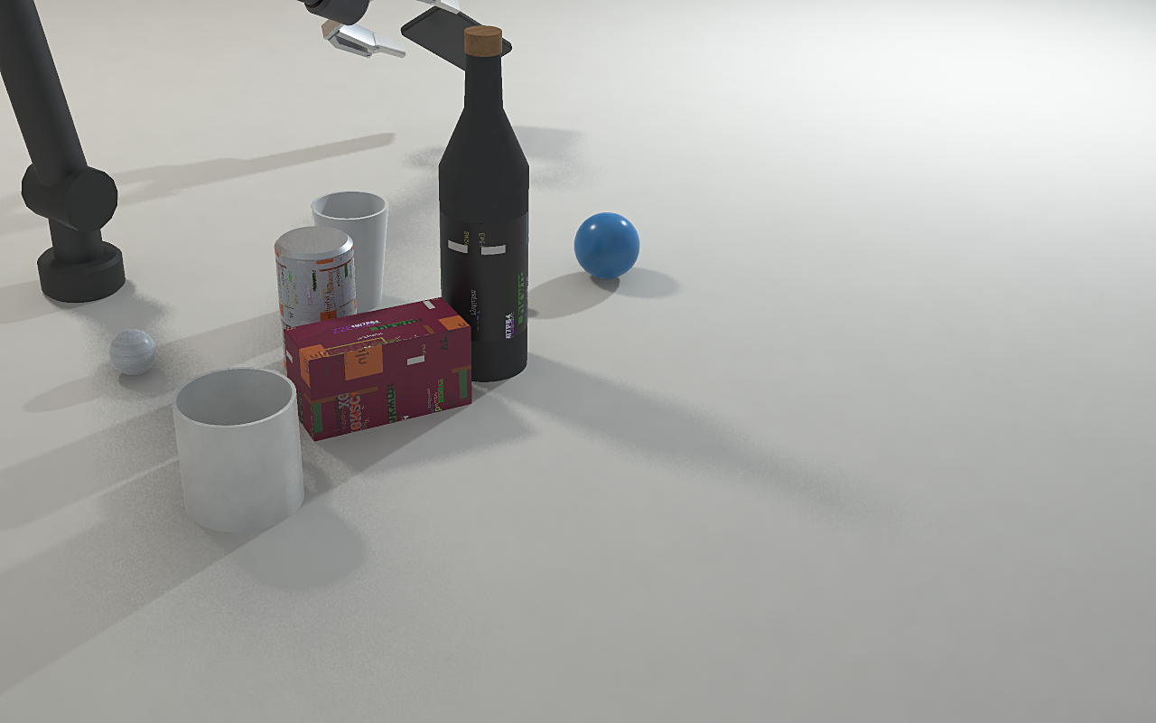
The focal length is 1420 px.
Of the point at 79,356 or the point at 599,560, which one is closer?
the point at 599,560

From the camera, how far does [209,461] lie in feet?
3.331

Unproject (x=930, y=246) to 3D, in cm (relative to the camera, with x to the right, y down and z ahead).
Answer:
(38.0, -12.4, 153.6)

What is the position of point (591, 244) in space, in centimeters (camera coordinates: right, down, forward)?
(1.4, -11.5, 140.3)

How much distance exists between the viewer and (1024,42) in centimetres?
225.5

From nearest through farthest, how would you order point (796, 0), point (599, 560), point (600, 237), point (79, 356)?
point (599, 560) < point (79, 356) < point (600, 237) < point (796, 0)

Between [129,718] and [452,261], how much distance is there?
48.0 centimetres

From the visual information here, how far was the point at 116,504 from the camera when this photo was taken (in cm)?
107.0

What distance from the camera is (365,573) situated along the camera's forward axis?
1004 mm

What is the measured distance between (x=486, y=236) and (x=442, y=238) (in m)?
0.045

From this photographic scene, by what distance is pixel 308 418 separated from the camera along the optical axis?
1155 millimetres

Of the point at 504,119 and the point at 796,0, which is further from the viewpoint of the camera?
the point at 796,0

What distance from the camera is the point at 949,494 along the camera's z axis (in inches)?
43.75

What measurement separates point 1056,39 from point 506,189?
142.8cm

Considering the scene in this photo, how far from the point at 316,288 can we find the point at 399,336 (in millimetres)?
92

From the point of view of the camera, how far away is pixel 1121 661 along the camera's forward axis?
94.1 centimetres

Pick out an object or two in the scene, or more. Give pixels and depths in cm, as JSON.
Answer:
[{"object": "ball", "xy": [132, 352], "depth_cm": 121.9}, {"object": "box", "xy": [379, 367], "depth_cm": 115.3}]

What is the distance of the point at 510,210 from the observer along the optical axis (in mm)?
1180
